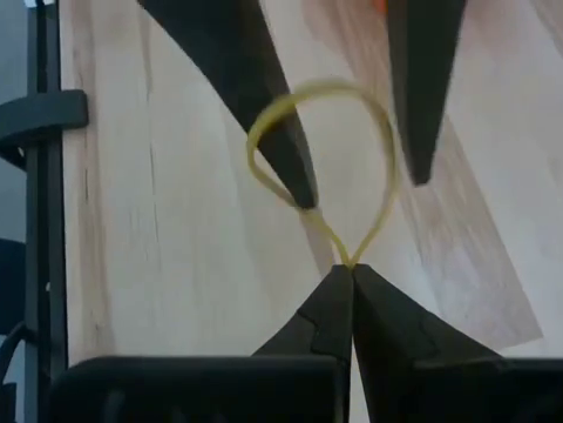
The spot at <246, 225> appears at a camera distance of 8.3 inches.
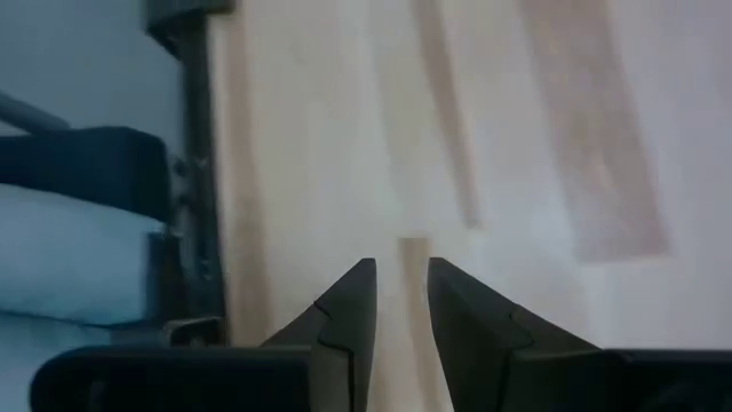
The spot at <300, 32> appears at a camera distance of 8.7 inches.
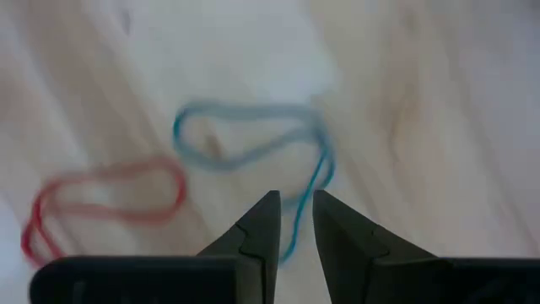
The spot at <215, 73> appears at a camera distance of 5.5 inches.
